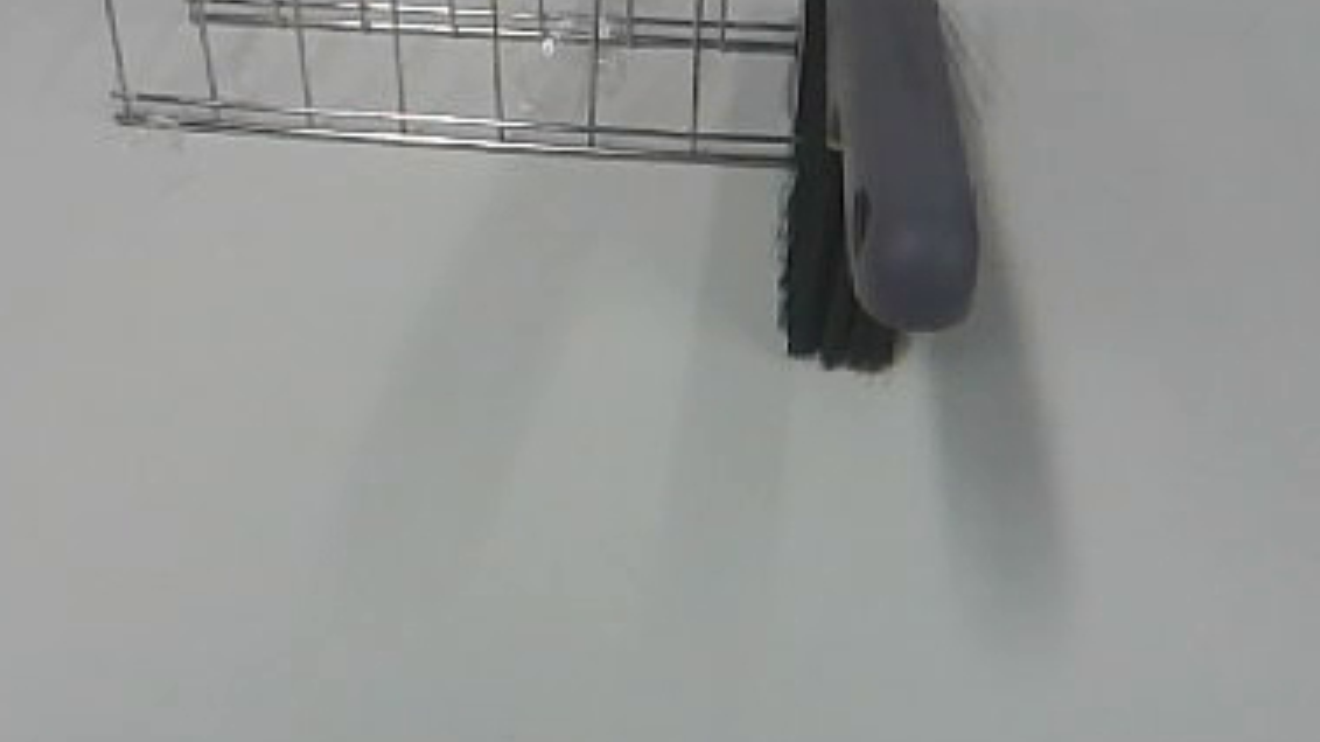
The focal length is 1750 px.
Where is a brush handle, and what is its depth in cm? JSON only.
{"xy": [908, 194], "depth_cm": 39.2}
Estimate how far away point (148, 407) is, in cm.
55.8
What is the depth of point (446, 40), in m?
0.711
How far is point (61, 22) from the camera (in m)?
0.726
